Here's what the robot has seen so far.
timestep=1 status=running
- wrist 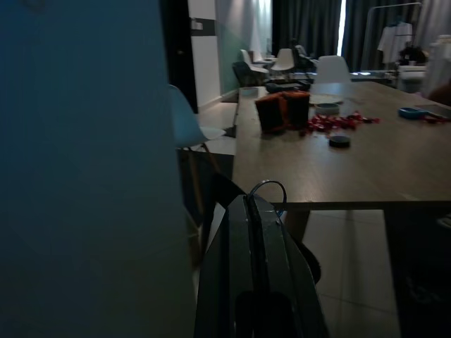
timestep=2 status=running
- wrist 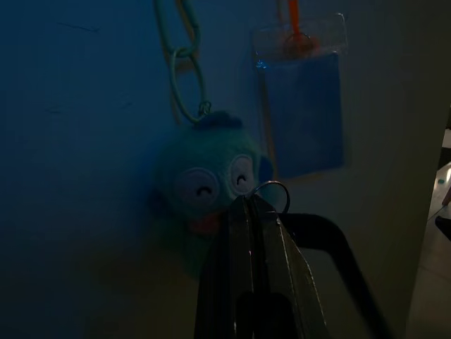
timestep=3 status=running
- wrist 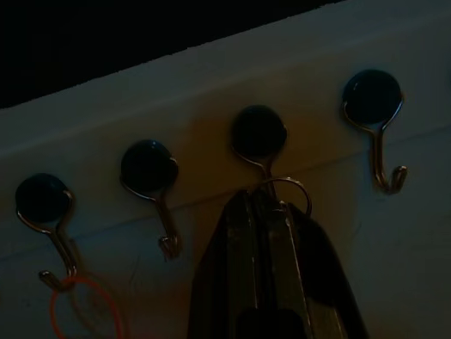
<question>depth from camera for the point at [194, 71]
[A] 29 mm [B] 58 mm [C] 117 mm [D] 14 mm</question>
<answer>C</answer>
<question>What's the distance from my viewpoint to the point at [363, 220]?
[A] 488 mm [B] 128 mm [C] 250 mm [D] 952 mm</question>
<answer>B</answer>
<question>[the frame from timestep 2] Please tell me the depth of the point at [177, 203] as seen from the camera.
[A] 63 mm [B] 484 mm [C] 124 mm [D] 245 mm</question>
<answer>C</answer>
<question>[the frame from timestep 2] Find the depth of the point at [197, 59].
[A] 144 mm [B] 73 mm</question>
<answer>A</answer>
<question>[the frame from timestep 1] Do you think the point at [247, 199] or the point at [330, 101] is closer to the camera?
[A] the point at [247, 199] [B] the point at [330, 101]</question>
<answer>A</answer>
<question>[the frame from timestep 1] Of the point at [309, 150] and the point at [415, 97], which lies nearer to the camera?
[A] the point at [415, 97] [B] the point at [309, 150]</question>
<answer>B</answer>
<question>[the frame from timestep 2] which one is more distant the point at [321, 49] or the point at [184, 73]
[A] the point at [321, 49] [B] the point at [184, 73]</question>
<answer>A</answer>
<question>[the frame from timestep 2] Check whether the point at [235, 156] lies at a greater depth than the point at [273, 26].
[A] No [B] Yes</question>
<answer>A</answer>
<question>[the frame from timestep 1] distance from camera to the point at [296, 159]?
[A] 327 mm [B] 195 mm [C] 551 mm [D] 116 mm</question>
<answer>C</answer>
